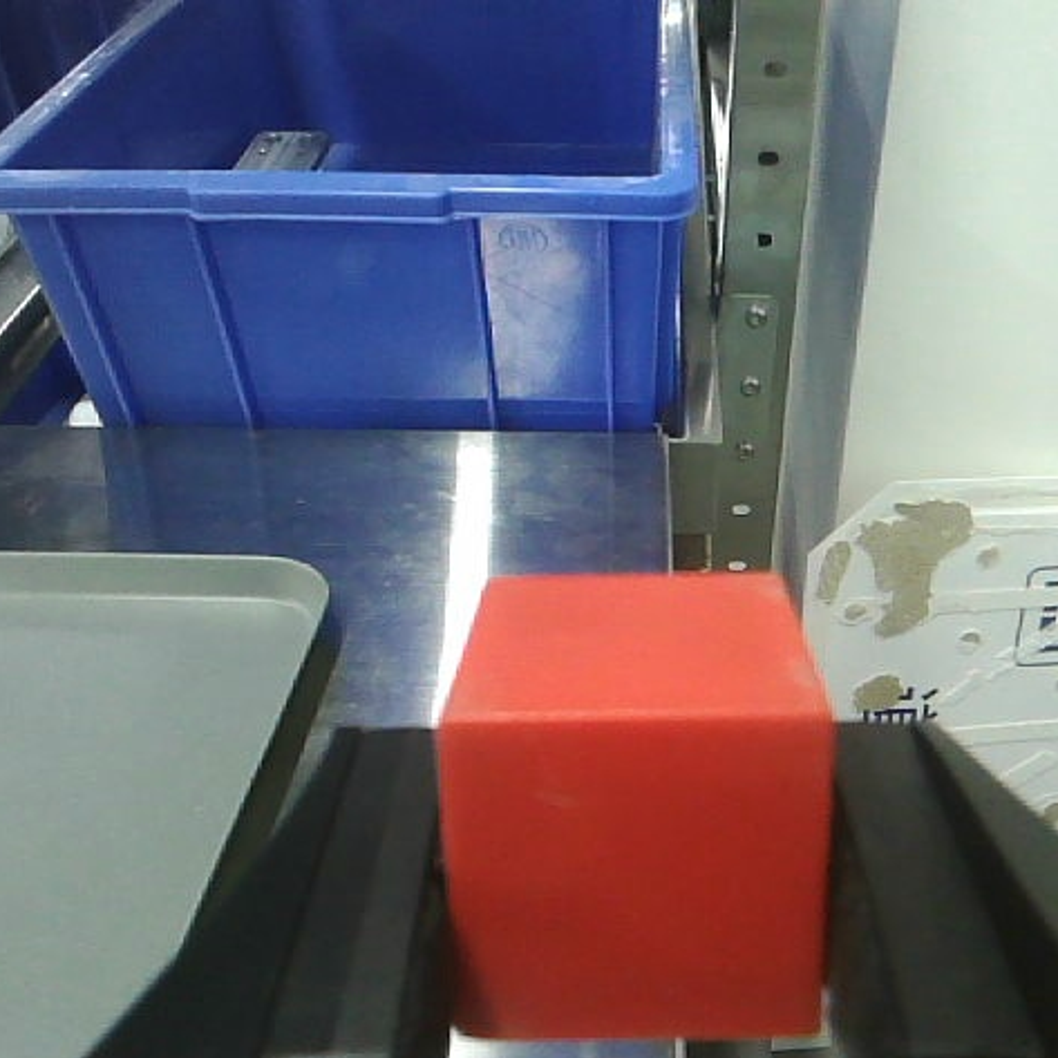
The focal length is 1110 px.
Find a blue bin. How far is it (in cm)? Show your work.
Pixel: (470, 267)
Edge pixels: (14, 214), (687, 214)
Apparent size = 687 - 14 = 673 px
True size: about 31.5 cm
Depth = focal length * true size / apparent size = 1110 * 31.5 / 673 = 52.0 cm
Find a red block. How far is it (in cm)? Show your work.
Pixel: (636, 732)
Edge pixels: (441, 806), (830, 806)
Apparent size = 830 - 441 = 389 px
True size: about 3.3 cm
Depth = focal length * true size / apparent size = 1110 * 3.3 / 389 = 9.4 cm
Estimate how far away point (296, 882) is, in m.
0.088
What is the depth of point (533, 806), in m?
0.094
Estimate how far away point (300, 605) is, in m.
0.454
